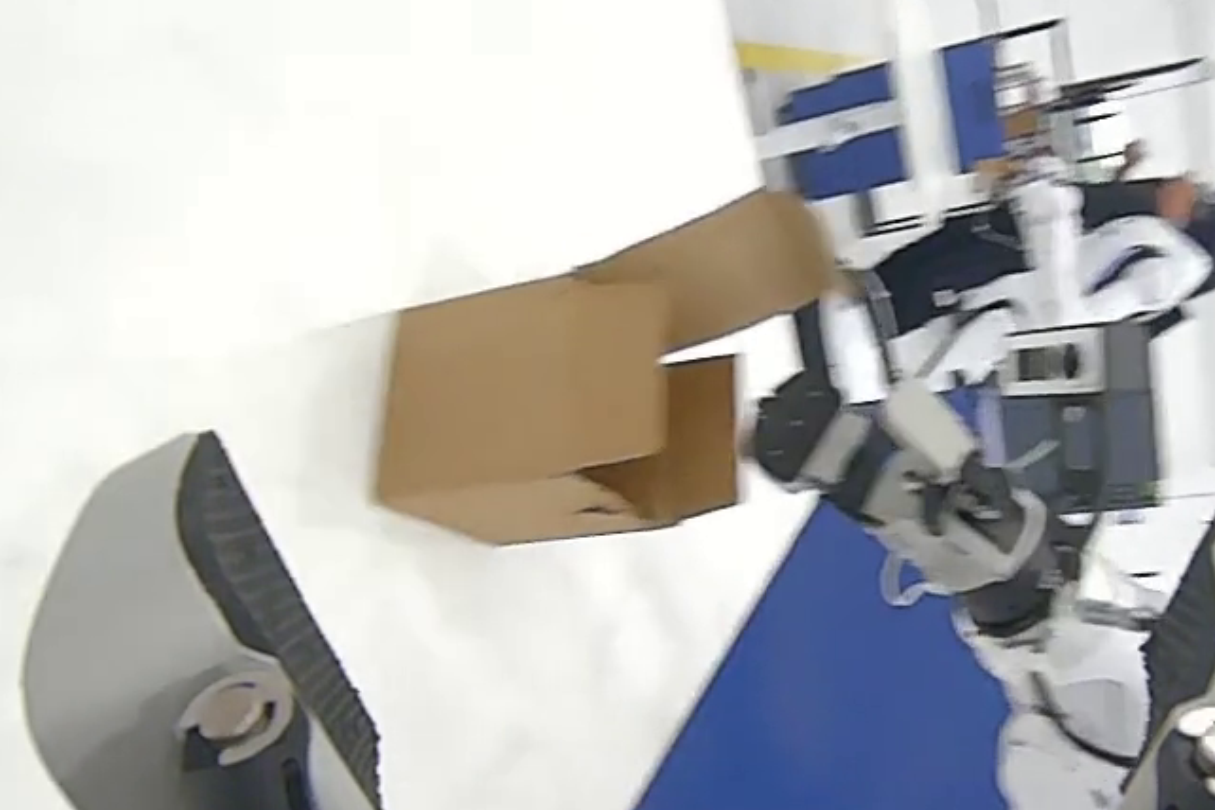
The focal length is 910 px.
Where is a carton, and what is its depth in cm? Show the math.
Position in the image: (530, 417)
Opposite edges: (568, 272), (653, 529)
Size in pixels = √((653 − 568)² + (529 − 272)²) = 271 px
Actual size ≈ 10.6 cm
Distance from the camera = focal length × actual size / size in pixels = 910 × 10.6 / 271 = 35.6 cm
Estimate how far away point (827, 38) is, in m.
4.106
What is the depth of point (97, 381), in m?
0.244
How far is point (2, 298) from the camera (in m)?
0.222
